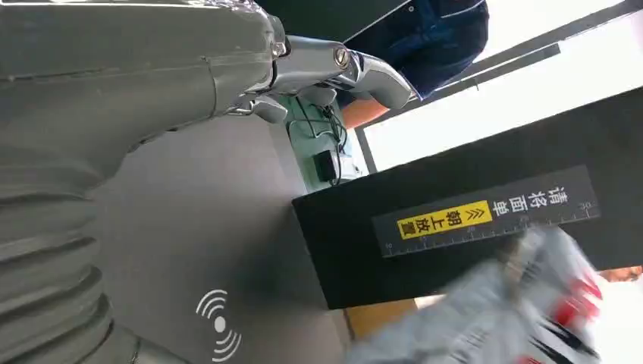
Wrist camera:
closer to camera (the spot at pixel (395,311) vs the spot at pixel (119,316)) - the spot at pixel (119,316)
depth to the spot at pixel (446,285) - 349 mm
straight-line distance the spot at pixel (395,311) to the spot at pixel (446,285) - 131 mm
